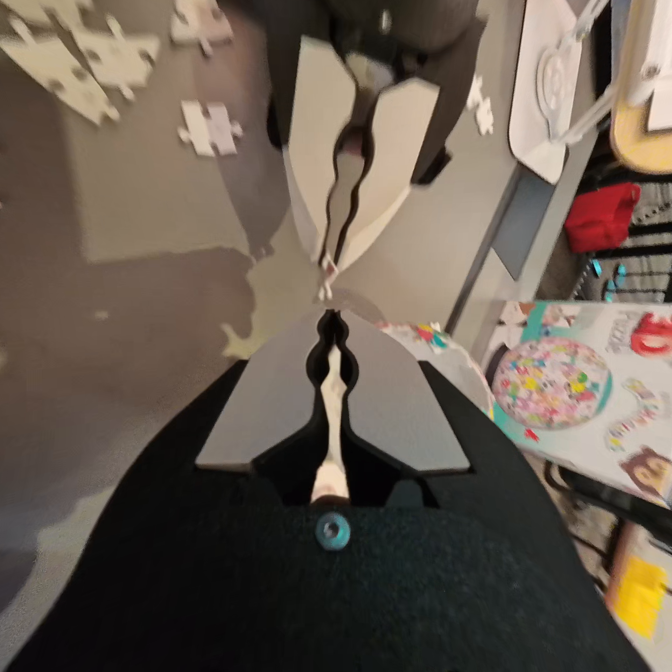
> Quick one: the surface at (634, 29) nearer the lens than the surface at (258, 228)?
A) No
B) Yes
A)
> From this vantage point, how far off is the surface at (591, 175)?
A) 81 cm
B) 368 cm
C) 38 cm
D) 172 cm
A)
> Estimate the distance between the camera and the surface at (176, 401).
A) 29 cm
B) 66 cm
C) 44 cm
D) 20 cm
D)
